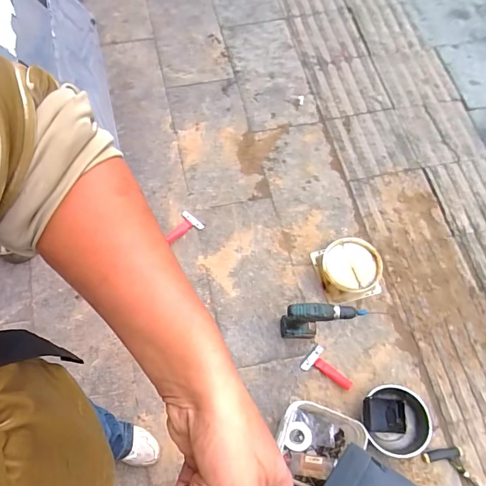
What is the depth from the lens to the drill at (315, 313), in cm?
123.7
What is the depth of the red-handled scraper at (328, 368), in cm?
128.0
